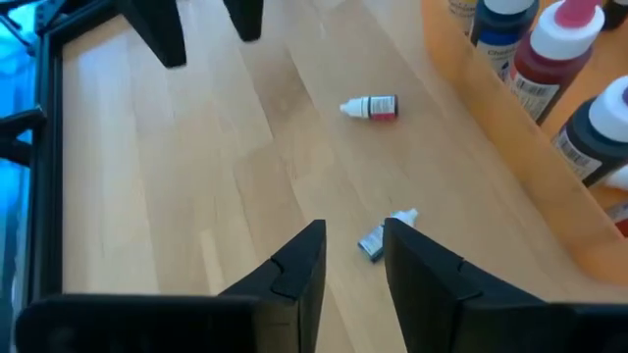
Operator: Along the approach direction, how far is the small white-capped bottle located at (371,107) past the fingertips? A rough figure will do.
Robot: 17 centimeters.
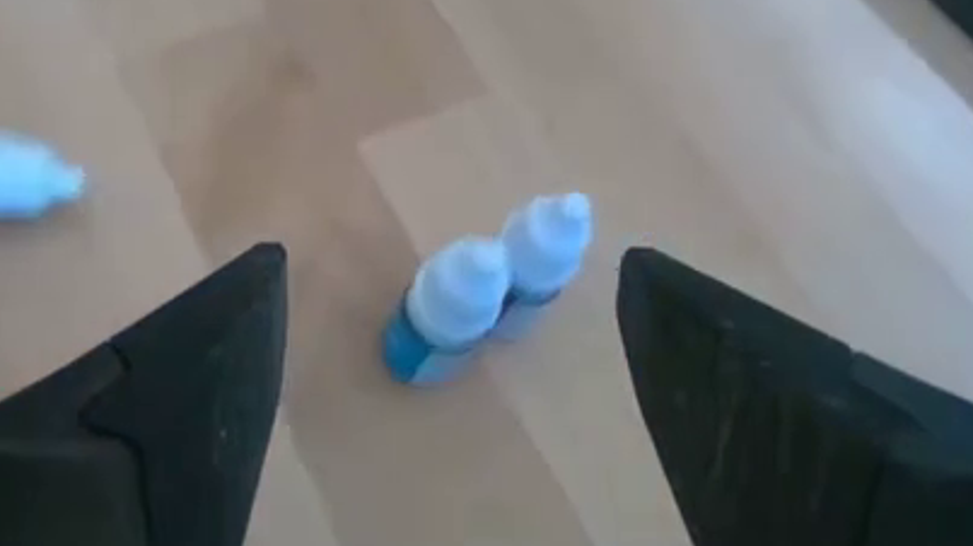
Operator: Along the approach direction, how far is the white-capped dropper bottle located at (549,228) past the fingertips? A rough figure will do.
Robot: 6 centimeters.
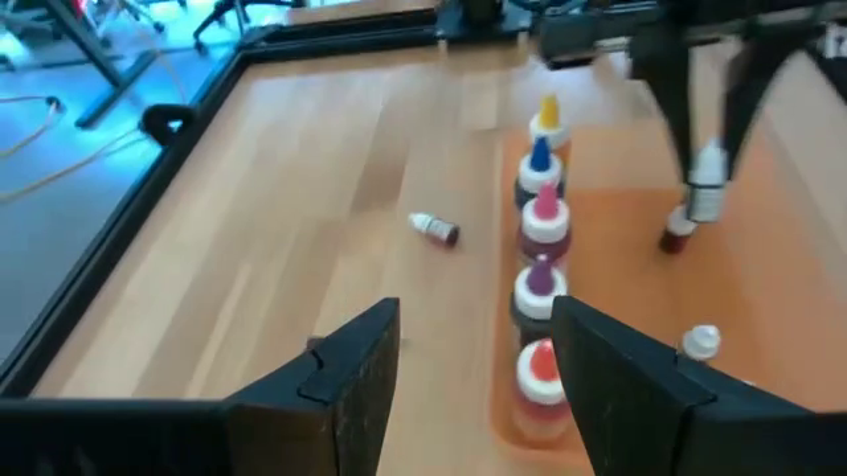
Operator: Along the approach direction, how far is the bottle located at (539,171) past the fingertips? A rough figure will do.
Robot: 19 centimeters.
